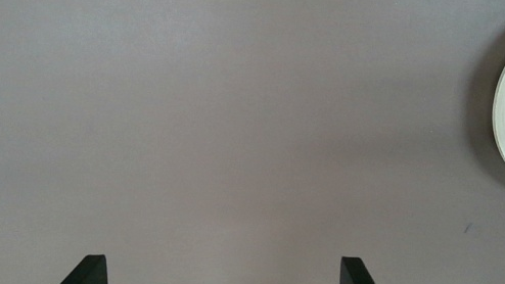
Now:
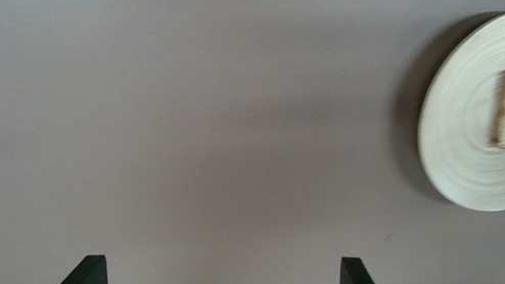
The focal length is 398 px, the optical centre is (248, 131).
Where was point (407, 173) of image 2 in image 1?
[484, 162]
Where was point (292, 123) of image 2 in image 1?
[367, 110]
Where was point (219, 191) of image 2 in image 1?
[300, 172]
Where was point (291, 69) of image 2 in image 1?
[366, 61]
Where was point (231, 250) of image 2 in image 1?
[310, 230]
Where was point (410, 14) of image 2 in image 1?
[480, 8]
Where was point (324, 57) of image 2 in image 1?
[396, 50]
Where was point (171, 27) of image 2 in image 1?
[261, 26]
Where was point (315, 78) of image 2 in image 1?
[388, 68]
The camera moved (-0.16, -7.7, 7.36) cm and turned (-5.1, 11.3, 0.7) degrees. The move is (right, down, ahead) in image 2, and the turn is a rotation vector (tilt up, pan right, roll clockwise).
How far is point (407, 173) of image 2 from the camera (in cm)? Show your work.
Same point in image 1: (484, 162)
Lens distortion: small
Without the rotation = (484, 162) rotated by (5.1, -11.3, -0.7) degrees = (388, 123)
Disparity in y = 123 − 173 = -50 px
Pixels from centre = 123 − 131 = -8 px
Depth = (focal length × move down − pixels from centre × move ahead) ÷ disparity = (398 × (-7.7) − (-8) × 7.36) ÷ (-50) = (-3064.6 − (-58.88)) ÷ (-50) = -3005.72 ÷ (-50) = 60.1 cm
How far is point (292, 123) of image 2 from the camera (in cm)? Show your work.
Same point in image 1: (367, 110)
Lens distortion: small
Without the rotation = (367, 110) rotated by (5.1, -11.3, -0.7) degrees = (285, 75)
Disparity in y = 75 − 123 = -48 px
Pixels from centre = 75 − 131 = -56 px
Depth = (focal length × move down − pixels from centre × move ahead) ÷ disparity = (398 × (-7.7) − (-56) × 7.36) ÷ (-48) = (-3064.6 − (-412.16)) ÷ (-48) = -2652.44 ÷ (-48) = 55.3 cm
